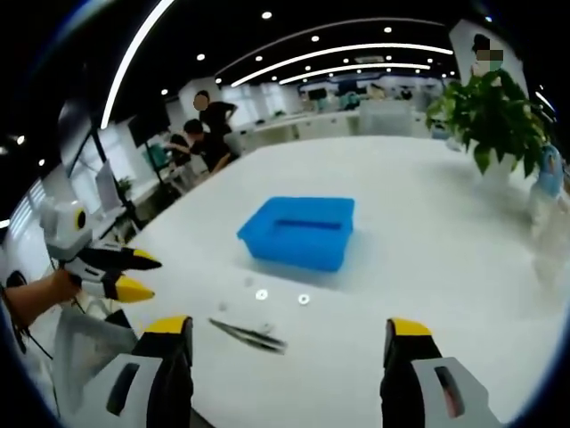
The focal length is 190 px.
### So how far away from us is the container near column 300, row 229 in this picture (cm)? Digits only.
35.4

### At what distance from the camera does the tweezers near column 250, row 334 appear (cm)? Digits only.
20.6

### Which is the closer of the two, the spot at column 315, row 121 or the spot at column 223, row 240?
spot at column 223, row 240

### Estimate the distance that separates the tweezers near column 250, row 334 and the spot at column 334, row 315. In cm, please. Digits only.
10.6

### I need to know: is the spot at column 258, row 204 over 90 centimetres from the camera?
No.

### For the spot at column 353, row 348 and the spot at column 376, row 229, which is farther from the camera?
spot at column 376, row 229

